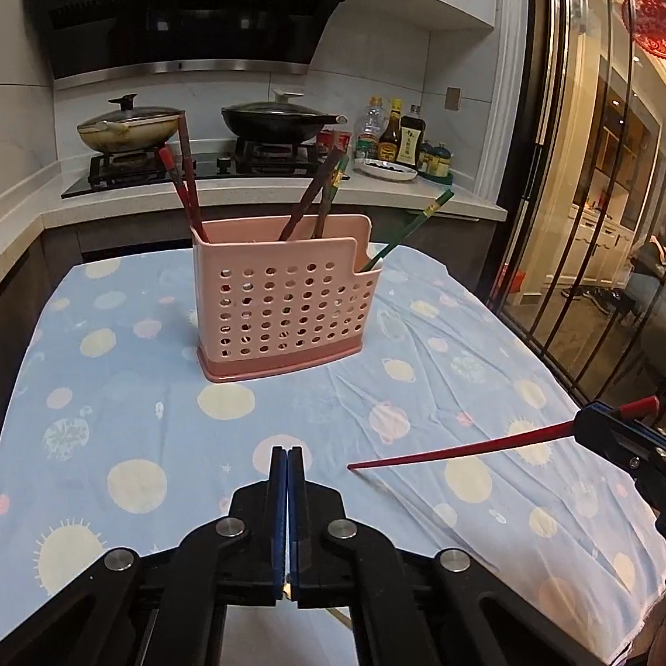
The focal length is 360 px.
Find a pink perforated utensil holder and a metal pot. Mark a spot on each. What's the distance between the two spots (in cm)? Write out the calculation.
Pink perforated utensil holder: pixel (275, 306), depth ≈ 32.5 cm
Metal pot: pixel (128, 129), depth ≈ 71.7 cm
Gap across the image ≈ 67.7 cm
Depth gap = 71.7 - 32.5 = 39.2 cm
Straight-line distance = sqrt(gap across the image^2 + depth gap^2) = sqrt(67.7^2 + 39.2^2) = 78.2 cm
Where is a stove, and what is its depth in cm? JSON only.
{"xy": [252, 161], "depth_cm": 93.3}
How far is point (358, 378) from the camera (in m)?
0.381
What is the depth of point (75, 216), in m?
0.655
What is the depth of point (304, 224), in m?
0.347
